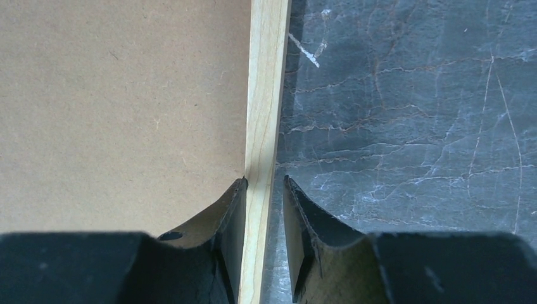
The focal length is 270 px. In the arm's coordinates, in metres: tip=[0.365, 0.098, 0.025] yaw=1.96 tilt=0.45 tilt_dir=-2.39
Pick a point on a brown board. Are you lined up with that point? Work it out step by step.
Brown board: at (123, 72)
Spot straight below the gripper: (266, 176)
Error right in the image ≈ -0.078 m
Error up in the image ≈ 0.056 m
Image right, in the arm's axes = (cos(yaw), sin(yaw)) = (cos(1.96), sin(1.96)) = (-0.379, 0.925)
Image up, in the arm's axes = (-sin(yaw), cos(yaw)) = (-0.925, -0.379)
Move = error right × image right + error up × image up = -0.078 × (-0.379, 0.925) + 0.056 × (-0.925, -0.379) = (-0.022, -0.093) m
New position = tip + move = (0.365, 0.098) + (-0.022, -0.093) = (0.343, 0.005) m
Distance to move = √((-0.022)² + (-0.093)²) = 0.096 m
Lined up (within 0.02 m)? 0.096 ≥ 0.02, so no
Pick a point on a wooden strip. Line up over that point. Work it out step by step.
Wooden strip: at (269, 19)
Spot straight below the gripper: (266, 176)
Error right in the image ≈ 0.001 m
Error up in the image ≈ 0.081 m
Image right, in the arm's axes = (cos(yaw), sin(yaw)) = (cos(1.96), sin(1.96)) = (-0.379, 0.925)
Image up, in the arm's axes = (-sin(yaw), cos(yaw)) = (-0.925, -0.379)
Move = error right × image right + error up × image up = 0.001 × (-0.379, 0.925) + 0.081 × (-0.925, -0.379) = (-0.075, -0.030) m
New position = tip + move = (0.365, 0.098) + (-0.075, -0.030) = (0.290, 0.068) m
Distance to move = √((-0.075)² + (-0.030)²) = 0.081 m
Lined up before the move (within 0.02 m)? 0.081 ≥ 0.02, so no
